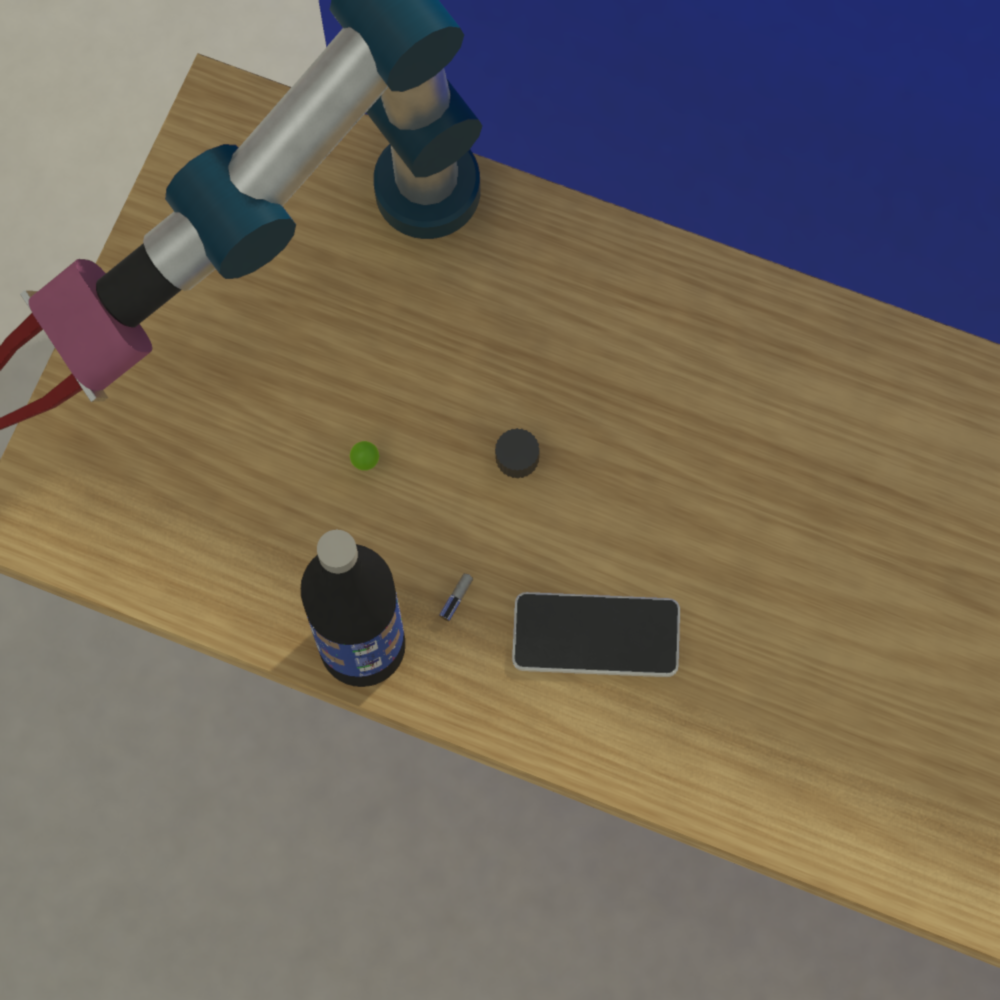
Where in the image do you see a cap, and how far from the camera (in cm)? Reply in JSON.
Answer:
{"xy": [517, 453], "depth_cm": 224.0}

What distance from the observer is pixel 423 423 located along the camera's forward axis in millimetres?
2274

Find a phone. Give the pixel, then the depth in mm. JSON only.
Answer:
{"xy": [596, 634], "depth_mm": 2205}

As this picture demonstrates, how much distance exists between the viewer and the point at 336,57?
2.000 m

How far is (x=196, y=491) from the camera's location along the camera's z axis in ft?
7.408

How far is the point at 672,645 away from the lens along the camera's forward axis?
220.1 centimetres

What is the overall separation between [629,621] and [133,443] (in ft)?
1.557

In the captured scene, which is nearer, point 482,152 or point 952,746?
point 952,746

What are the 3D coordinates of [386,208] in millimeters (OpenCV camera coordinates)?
(-104, -266, 2303)

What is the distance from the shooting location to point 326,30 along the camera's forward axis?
283.2cm

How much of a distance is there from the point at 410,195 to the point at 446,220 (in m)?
0.040

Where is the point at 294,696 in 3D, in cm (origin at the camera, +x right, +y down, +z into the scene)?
(-25.8, 24.7, 316.8)

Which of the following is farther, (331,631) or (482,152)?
(482,152)

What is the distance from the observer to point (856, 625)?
221.3cm

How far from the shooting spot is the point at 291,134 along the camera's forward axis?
2012 millimetres

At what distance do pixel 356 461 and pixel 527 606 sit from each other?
0.657 feet

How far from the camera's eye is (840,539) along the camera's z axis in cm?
223.7

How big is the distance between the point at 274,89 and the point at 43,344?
103.1cm

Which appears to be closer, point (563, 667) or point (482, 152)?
point (563, 667)
